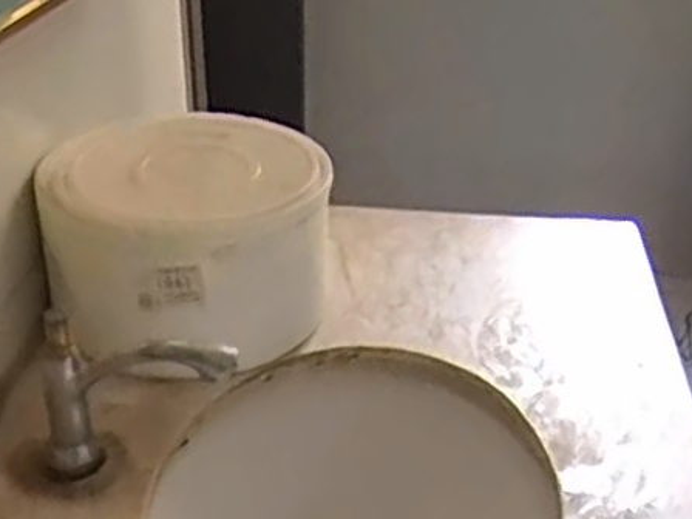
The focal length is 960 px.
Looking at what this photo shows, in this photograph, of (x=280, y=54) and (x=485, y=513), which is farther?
(x=280, y=54)

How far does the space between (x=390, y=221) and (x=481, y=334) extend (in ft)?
0.851

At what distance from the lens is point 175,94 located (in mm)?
1351

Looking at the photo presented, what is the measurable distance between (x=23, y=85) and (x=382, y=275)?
403mm

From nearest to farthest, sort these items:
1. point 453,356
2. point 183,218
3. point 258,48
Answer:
point 183,218, point 453,356, point 258,48

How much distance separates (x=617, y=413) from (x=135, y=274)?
0.424 meters

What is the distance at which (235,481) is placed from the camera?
35.01 inches

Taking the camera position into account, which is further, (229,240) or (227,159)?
(227,159)

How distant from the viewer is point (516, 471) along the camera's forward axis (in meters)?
0.846

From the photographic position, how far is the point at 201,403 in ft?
2.678

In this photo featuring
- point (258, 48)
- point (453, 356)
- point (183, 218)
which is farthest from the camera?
point (258, 48)

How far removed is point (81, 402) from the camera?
2.395 ft

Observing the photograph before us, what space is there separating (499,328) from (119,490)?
390 mm

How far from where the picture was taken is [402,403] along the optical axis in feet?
2.897

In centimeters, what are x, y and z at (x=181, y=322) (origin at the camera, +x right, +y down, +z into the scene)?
(-13.8, 5.3, 81.6)

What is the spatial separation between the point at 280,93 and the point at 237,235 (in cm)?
180.3

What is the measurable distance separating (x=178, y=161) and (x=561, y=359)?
0.399 m

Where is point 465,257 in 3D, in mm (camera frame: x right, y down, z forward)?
(131, -3, 1050)

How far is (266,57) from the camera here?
2.483 m

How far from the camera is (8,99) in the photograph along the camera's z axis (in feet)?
3.001

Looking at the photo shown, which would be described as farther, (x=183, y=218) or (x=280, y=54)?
(x=280, y=54)

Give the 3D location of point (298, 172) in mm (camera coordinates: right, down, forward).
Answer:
(-42, -78, 861)

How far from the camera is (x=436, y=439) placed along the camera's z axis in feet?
2.865
